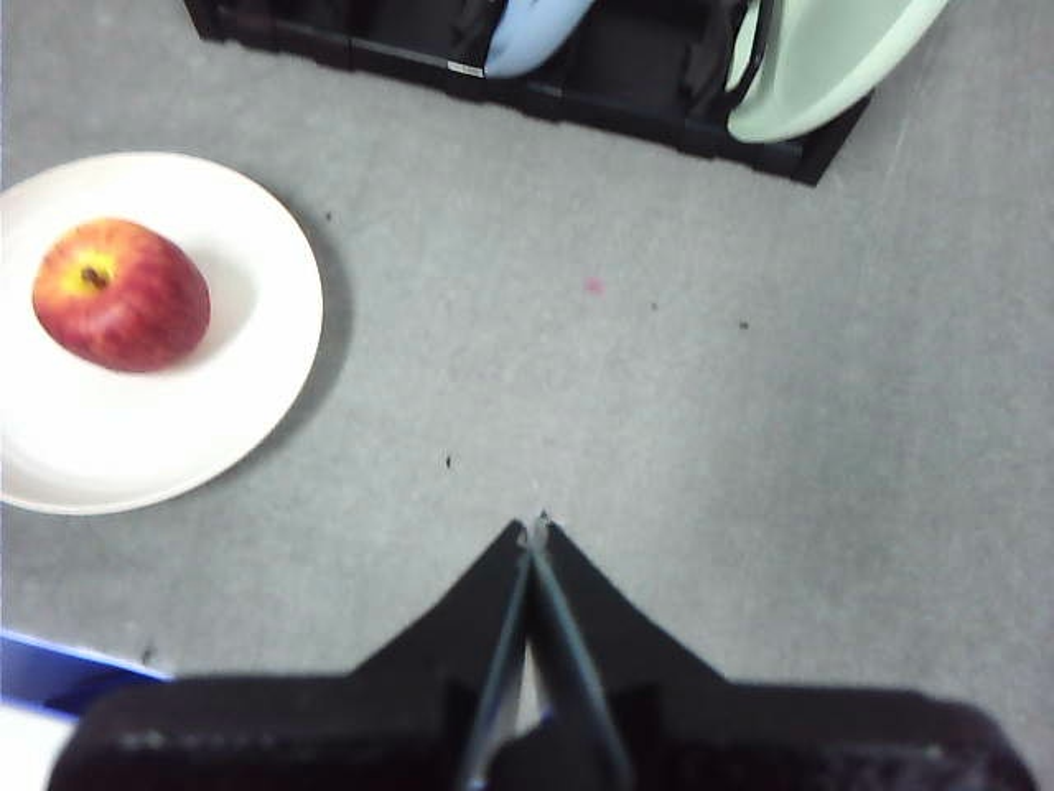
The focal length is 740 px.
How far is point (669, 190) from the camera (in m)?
0.46
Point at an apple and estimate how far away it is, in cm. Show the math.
Location: (119, 295)
Edges: (91, 361), (155, 233)
Span in pixels = √((155 − 91)² + (361 − 233)²) = 143 px
True span ≈ 6.6 cm
Distance = focal length × true span ÷ span in pixels = 740 × 6.6 ÷ 143 = 34.2 cm
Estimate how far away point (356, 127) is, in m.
0.45
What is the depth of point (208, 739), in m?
0.05
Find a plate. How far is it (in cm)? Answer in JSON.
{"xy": [101, 440], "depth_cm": 36.9}
